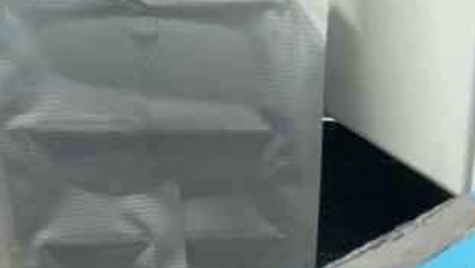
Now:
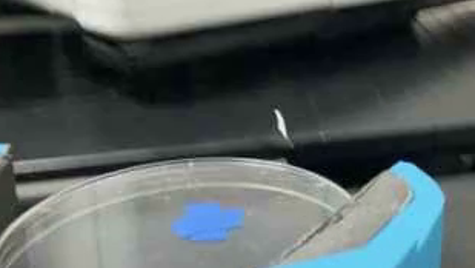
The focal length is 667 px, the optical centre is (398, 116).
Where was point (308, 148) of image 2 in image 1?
out of view
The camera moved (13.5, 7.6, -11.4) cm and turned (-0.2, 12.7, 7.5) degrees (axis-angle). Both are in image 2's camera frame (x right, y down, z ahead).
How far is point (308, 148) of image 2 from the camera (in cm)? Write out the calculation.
In image 1: out of view, so can't triangulate
Depth: about 29.6 cm
